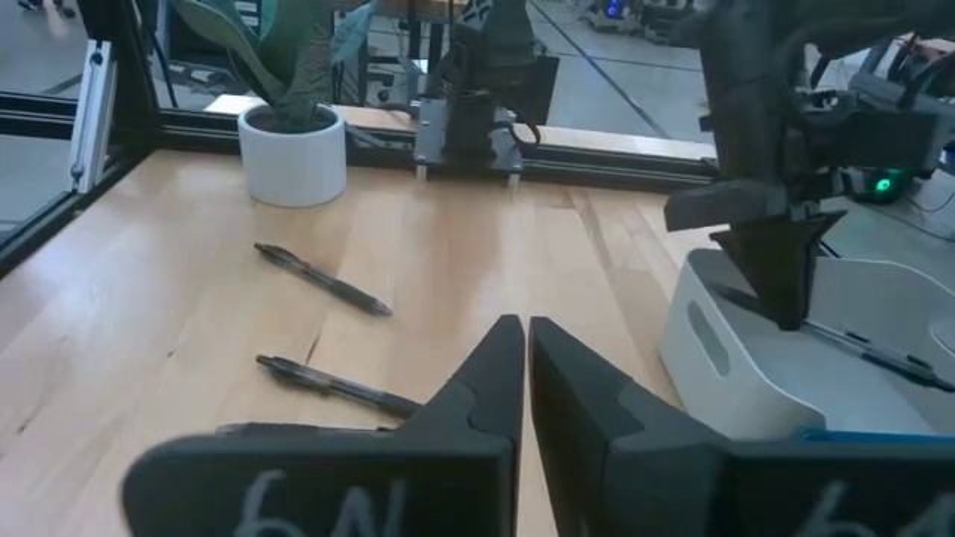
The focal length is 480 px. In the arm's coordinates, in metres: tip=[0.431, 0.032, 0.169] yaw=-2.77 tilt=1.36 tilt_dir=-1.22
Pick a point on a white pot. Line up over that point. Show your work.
White pot: pixel (293, 163)
Where the gripper would land: below the image
Offset right in the image ≈ -0.171 m
Offset up in the image ≈ 0.344 m
Image right, in the arm's axes = (cos(yaw), sin(yaw)) = (cos(-2.77), sin(-2.77)) = (-0.932, -0.363)
Image up, in the arm's axes = (-sin(yaw), cos(yaw)) = (0.363, -0.932)
Move = offset right × image right + offset up × image up = -0.171 × (-0.932, -0.363) + 0.344 × (0.363, -0.932) = (0.284, -0.259) m
Target = tip + move = (0.431, 0.032) + (0.284, -0.259) = (0.715, -0.227) m
Distance to move = √(0.284² + (-0.259)²) = 0.384 m
Lined up before the move (within 0.02 m)? 0.384 ≥ 0.02, so no
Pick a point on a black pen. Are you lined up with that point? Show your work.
Black pen: pixel (276, 254)
Where the gripper would land: below the image
Offset right in the image ≈ -0.161 m
Offset up in the image ≈ 0.261 m
Image right, in the arm's axes = (cos(yaw), sin(yaw)) = (cos(-2.77), sin(-2.77)) = (-0.932, -0.363)
Image up, in the arm's axes = (-sin(yaw), cos(yaw)) = (0.363, -0.932)
Move = offset right × image right + offset up × image up = -0.161 × (-0.932, -0.363) + 0.261 × (0.363, -0.932) = (0.245, -0.185) m
Target = tip + move = (0.431, 0.032) + (0.245, -0.185) = (0.676, -0.153) m
Distance to move = √(0.245² + (-0.185)²) = 0.307 m
Lined up (within 0.02 m)? 0.307 ≥ 0.02, so no
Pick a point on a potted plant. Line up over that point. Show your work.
Potted plant: pixel (284, 60)
Where the gripper would land: below the image
Offset right in the image ≈ -0.171 m
Offset up in the image ≈ 0.347 m
Image right, in the arm's axes = (cos(yaw), sin(yaw)) = (cos(-2.77), sin(-2.77)) = (-0.932, -0.363)
Image up, in the arm's axes = (-sin(yaw), cos(yaw)) = (0.363, -0.932)
Move = offset right × image right + offset up × image up = -0.171 × (-0.932, -0.363) + 0.347 × (0.363, -0.932) = (0.285, -0.261) m
Target = tip + move = (0.431, 0.032) + (0.285, -0.261) = (0.716, -0.229) m
Distance to move = √(0.285² + (-0.261)²) = 0.386 m
Lined up before the move (within 0.02 m)? 0.386 ≥ 0.02, so no
